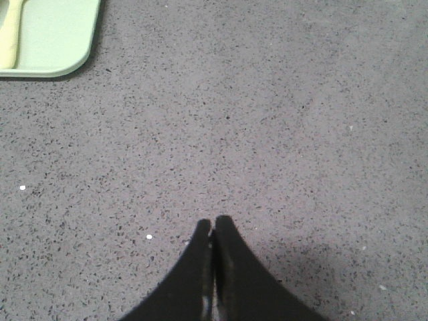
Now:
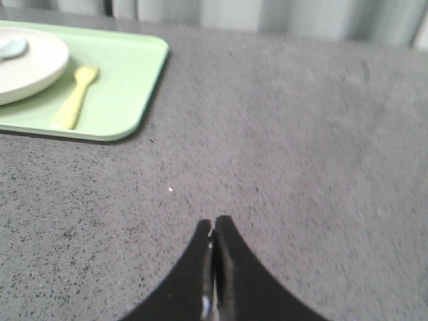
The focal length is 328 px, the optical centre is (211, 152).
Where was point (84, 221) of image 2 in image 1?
[50, 174]
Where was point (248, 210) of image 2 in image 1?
[219, 142]
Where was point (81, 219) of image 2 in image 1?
[47, 173]
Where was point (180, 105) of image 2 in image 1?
[136, 18]
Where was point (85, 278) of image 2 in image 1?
[64, 234]
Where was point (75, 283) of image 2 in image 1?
[54, 241]
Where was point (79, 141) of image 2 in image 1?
[26, 80]
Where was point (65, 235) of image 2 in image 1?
[33, 192]
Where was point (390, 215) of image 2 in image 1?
[362, 130]
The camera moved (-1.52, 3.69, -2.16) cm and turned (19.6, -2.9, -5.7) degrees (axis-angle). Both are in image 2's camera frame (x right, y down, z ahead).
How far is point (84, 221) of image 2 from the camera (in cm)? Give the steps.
In image 1: (50, 174)
Lens distortion: small
Corrected for the turn = (50, 174) rotated by (-19.6, 2.9, 5.7) degrees = (52, 275)
Disparity in y = 275 - 221 = 54 px
Pixels from centre = 275 - 152 = 123 px
Depth = (focal length * move down - pixels from centre * move ahead) / disparity = (328 * 3.69 - 123 * (-2.16)) / 54 = (1210.32 - (-265.68)) / 54 = 1476 / 54 = 27.3 cm
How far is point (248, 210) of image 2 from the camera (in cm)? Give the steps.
In image 1: (219, 142)
Lens distortion: small
Corrected for the turn = (219, 142) rotated by (-19.6, 2.9, 5.7) degrees = (232, 259)
Disparity in y = 259 - 210 = 49 px
Pixels from centre = 259 - 152 = 107 px
Depth = (focal length * move down - pixels from centre * move ahead) / disparity = (328 * 3.69 - 107 * (-2.16)) / 49 = (1210.32 - (-231.12)) / 49 = 1441.44 / 49 = 29.4 cm
